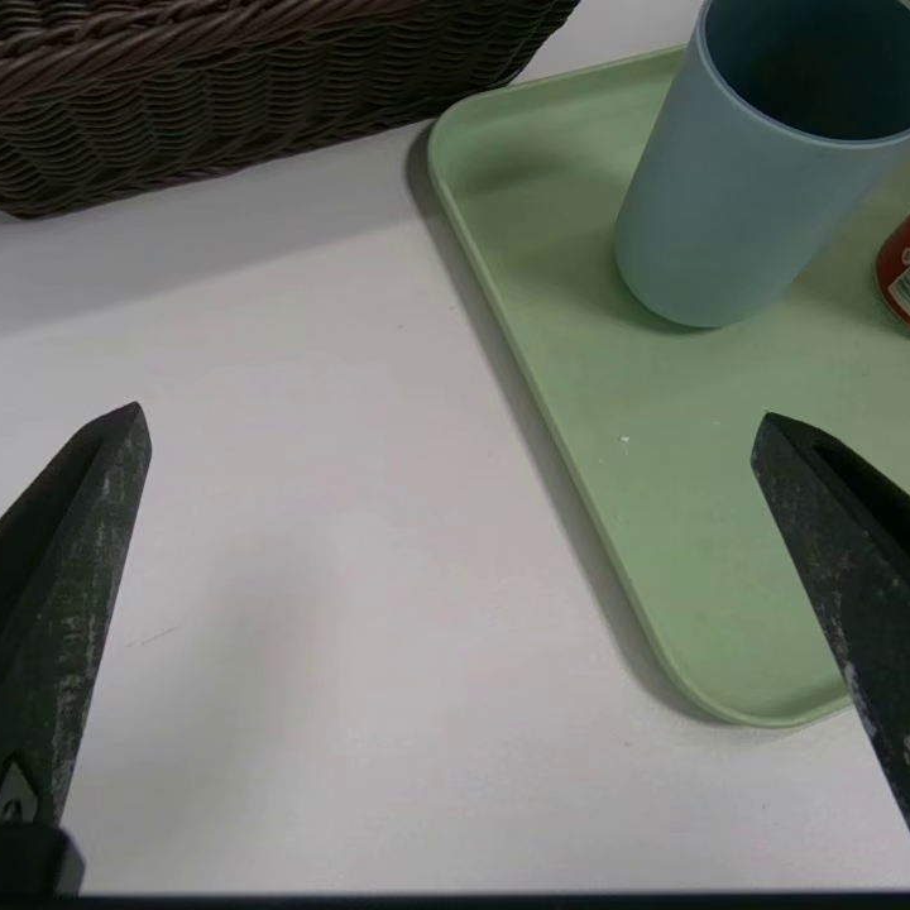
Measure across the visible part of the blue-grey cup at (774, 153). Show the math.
True span ≈ 6.6 cm
Edge pixels: (679, 69), (845, 215)
Span in pixels = √((845 - 679)² + (215 - 69)²) = 221 px
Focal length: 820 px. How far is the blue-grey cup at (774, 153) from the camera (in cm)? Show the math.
Depth = focal length × true span / span in pixels = 820 × 6.6 / 221 = 24.5 cm
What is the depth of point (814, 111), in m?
0.266
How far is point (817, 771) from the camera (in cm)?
25.0
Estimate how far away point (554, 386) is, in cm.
29.8
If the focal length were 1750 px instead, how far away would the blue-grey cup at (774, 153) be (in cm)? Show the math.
Depth = focal length × true span / span in pixels = 1750 × 6.6 / 221 = 52.3 cm
